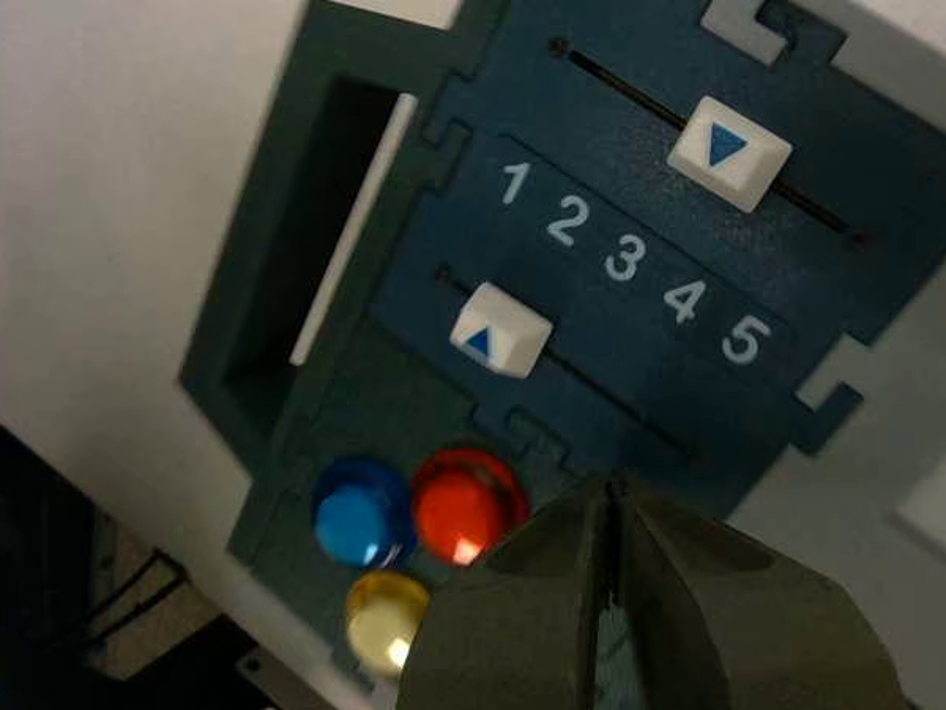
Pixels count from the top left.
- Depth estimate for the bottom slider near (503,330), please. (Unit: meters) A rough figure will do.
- 0.14 m.
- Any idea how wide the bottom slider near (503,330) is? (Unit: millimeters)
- 21 mm.
